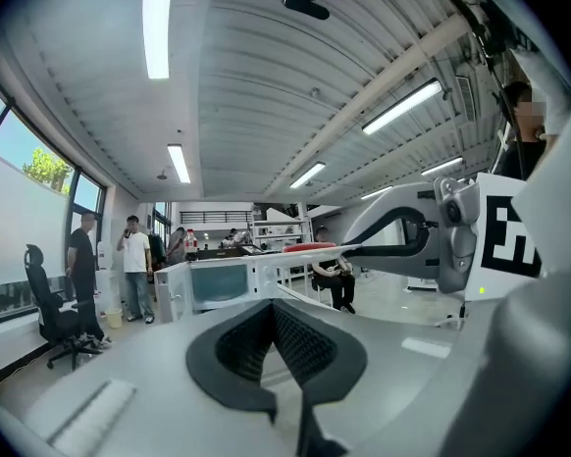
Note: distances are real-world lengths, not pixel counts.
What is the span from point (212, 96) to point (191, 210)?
11.620ft

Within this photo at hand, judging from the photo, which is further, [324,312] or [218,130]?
[218,130]

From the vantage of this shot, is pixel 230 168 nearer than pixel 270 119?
No

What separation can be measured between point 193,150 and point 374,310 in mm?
4034

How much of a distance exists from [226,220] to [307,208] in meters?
2.66

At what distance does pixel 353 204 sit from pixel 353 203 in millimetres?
36

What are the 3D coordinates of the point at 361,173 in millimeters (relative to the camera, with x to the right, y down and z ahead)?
(2159, -1559, 3836)

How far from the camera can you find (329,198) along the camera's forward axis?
5.00 meters

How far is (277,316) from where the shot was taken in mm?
93

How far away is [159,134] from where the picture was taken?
165.7 cm

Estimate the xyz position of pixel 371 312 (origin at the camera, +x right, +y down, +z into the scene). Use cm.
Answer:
(129.9, 124.7, 189.5)

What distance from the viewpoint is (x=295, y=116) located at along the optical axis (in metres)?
1.94

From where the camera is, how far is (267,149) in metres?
2.67

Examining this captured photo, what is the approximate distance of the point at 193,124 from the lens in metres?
1.59

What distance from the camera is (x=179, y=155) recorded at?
179.6 centimetres

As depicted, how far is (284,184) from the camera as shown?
4050 mm

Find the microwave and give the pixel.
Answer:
(213, 279)

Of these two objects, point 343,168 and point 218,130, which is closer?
point 218,130
